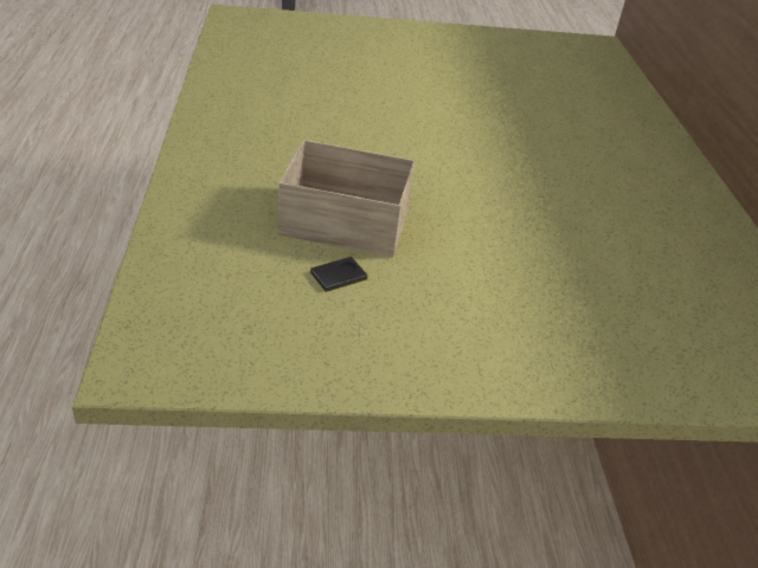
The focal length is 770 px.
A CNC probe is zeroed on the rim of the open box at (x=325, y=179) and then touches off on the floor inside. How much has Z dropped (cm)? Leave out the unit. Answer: 8
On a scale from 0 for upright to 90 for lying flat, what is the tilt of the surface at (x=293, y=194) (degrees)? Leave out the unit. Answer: 0
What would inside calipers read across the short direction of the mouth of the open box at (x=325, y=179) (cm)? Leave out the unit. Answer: 12
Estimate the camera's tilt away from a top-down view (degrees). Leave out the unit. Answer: 51
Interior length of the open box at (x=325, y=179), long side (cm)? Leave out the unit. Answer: 16
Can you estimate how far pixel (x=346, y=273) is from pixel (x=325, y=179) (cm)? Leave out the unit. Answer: 21
